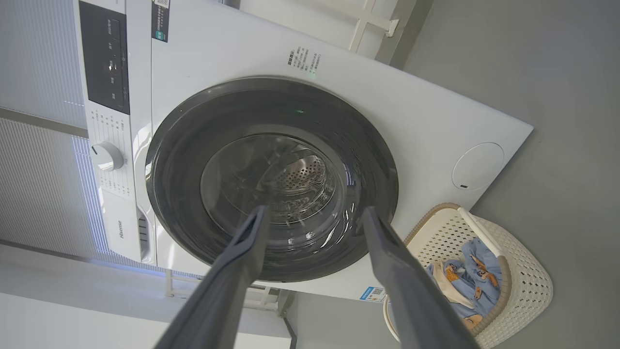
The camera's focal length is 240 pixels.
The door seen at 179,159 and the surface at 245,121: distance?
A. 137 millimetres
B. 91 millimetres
A.
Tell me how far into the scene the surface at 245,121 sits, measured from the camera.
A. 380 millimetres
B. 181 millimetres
A.
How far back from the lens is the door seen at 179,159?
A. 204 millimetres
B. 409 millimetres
B.
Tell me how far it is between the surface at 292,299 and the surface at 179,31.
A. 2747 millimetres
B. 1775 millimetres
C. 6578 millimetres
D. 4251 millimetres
B.
